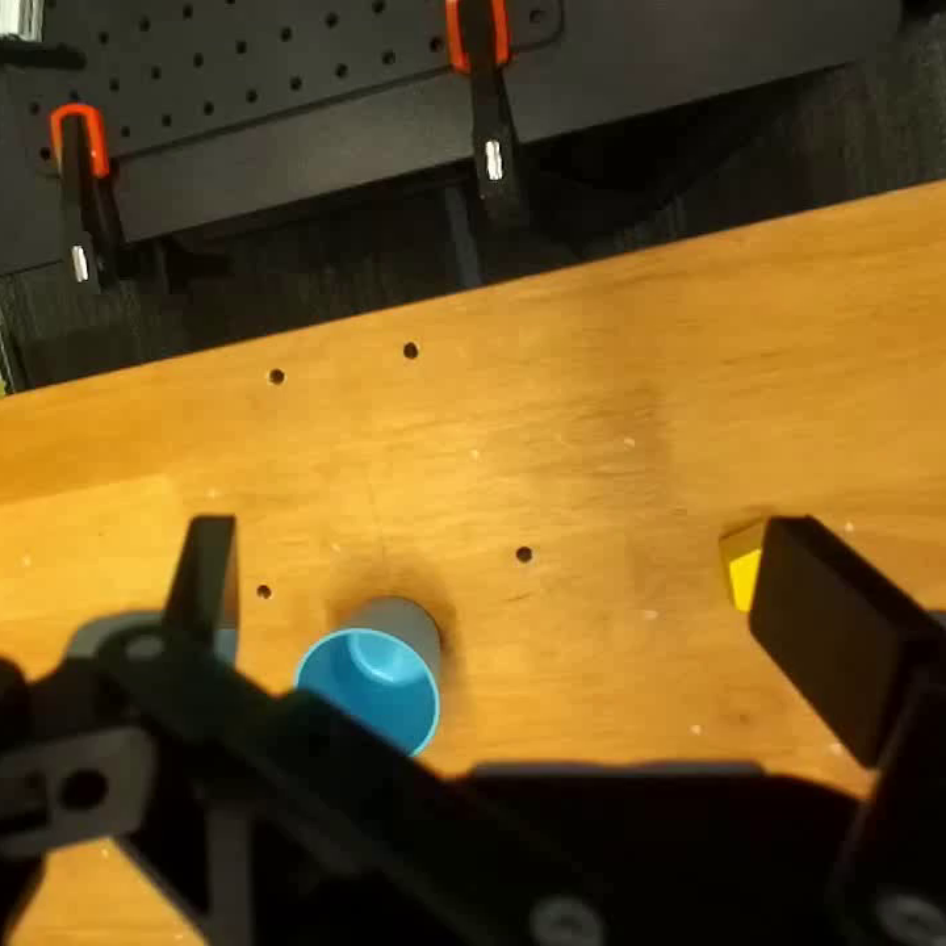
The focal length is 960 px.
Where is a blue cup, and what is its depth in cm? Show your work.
Location: (367, 668)
Opposite edges: (335, 632), (439, 696)
Size in the image = sqrt((439 - 335)^2 + (696 - 632)^2) = 122 px
Actual size ≈ 7.1 cm
Depth = focal length * actual size / size in the image = 960 * 7.1 / 122 = 55.9 cm
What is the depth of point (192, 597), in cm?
12.7
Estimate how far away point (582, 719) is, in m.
0.553
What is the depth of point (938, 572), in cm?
49.1
